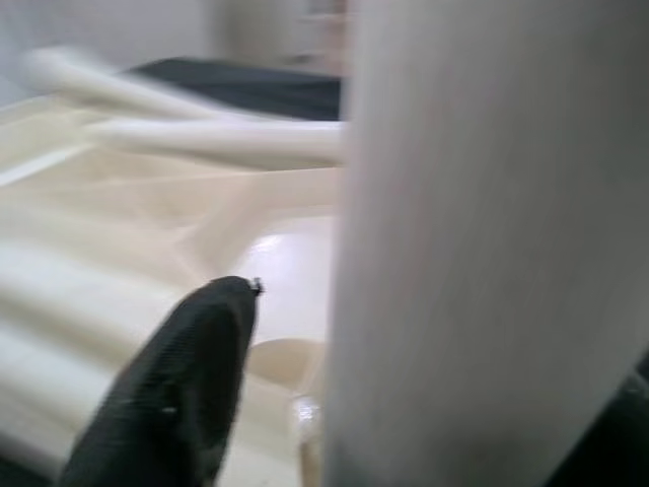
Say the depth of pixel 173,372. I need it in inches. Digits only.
2.5

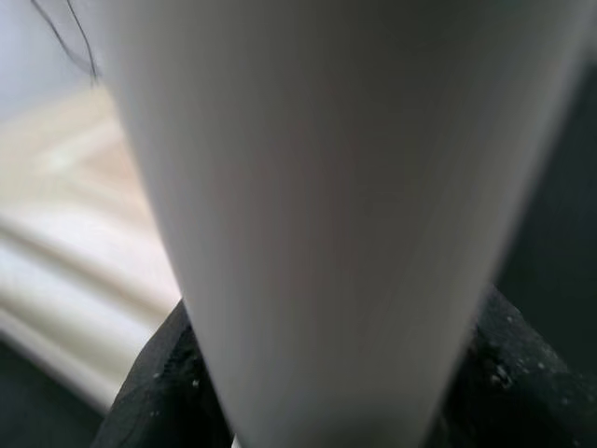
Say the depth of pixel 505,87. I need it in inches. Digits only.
3.2

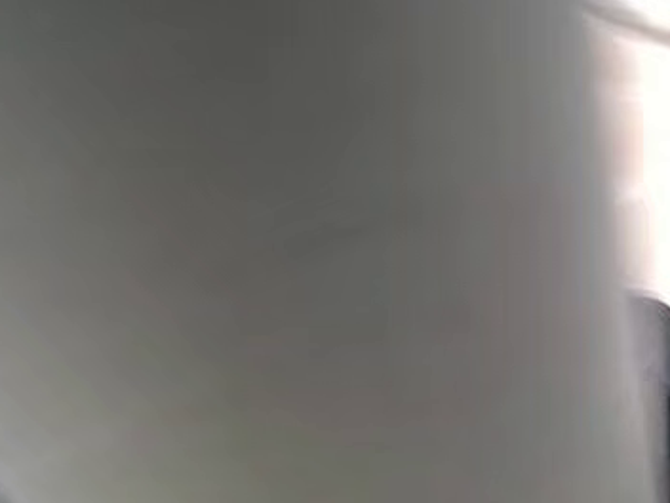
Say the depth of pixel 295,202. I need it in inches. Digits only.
1.9

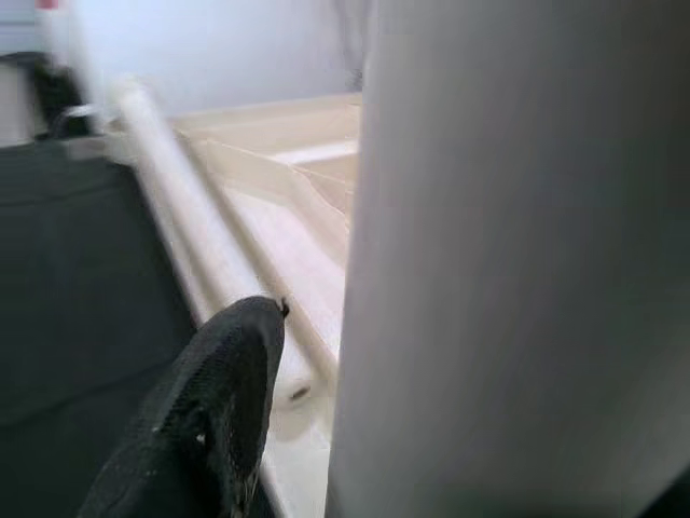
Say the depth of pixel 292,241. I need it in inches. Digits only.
12.0

